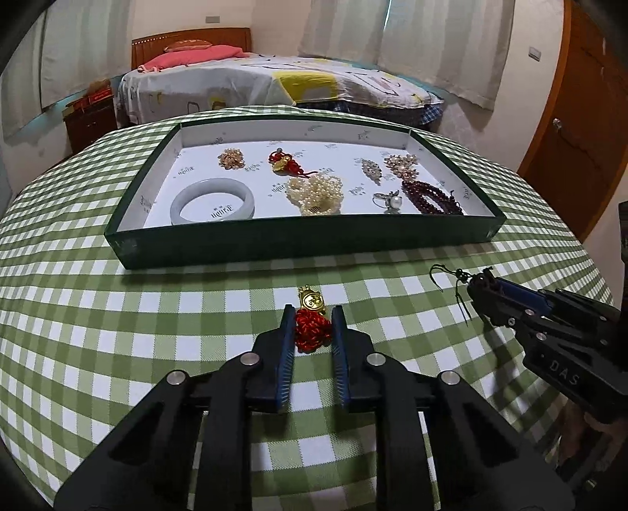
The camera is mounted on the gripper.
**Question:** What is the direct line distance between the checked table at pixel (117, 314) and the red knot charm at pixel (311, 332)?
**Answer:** 121 mm

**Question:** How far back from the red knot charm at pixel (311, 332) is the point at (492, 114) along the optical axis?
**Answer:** 962 mm

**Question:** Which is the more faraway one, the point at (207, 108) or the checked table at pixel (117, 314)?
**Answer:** the point at (207, 108)

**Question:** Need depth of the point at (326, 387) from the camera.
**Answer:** 106 mm

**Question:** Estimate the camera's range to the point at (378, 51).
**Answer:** 1298 mm

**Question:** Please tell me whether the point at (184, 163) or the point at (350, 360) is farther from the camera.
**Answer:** the point at (184, 163)

